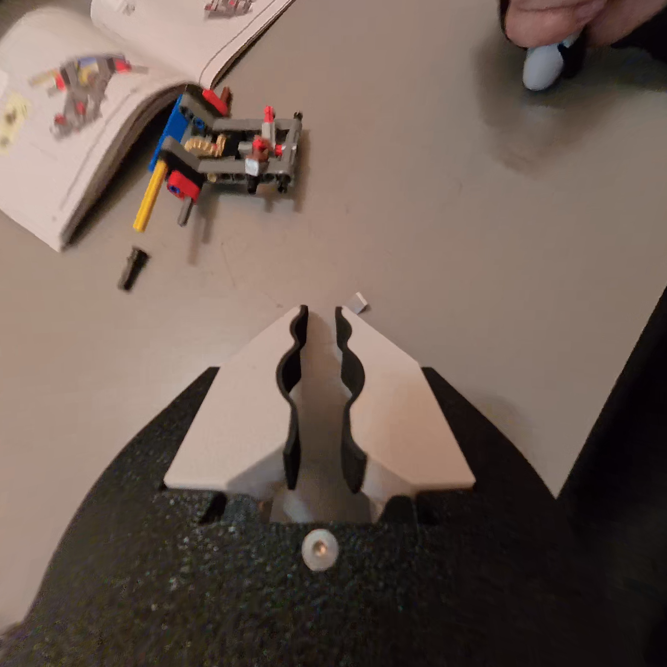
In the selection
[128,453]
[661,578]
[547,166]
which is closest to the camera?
[128,453]

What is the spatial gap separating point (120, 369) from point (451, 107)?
0.241 meters

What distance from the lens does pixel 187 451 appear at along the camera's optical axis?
2.68 inches

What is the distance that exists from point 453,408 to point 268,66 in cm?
23.3

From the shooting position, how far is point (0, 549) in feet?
0.435

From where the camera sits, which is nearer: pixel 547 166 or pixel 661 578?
pixel 661 578

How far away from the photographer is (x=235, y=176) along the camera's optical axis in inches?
6.37

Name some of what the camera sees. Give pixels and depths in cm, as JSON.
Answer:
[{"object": "black pin", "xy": [132, 267], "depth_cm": 16.2}, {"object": "part-built lego assembly", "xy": [227, 153], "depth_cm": 16.5}, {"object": "open instruction booklet", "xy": [78, 97], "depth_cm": 16.4}]

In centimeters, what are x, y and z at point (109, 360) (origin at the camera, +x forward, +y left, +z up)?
(15.3, 11.7, -1.4)

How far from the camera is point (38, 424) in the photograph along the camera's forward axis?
14.6 cm

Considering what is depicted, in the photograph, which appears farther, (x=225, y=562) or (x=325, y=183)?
(x=325, y=183)

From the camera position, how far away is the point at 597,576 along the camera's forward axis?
13.5cm

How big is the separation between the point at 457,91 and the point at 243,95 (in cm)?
13.2

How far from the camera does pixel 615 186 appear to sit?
178 millimetres

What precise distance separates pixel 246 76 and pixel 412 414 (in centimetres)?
22.9

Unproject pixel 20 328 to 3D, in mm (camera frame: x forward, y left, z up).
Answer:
(157, 168, 3)

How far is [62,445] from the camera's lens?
0.471ft

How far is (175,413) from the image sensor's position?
78 mm
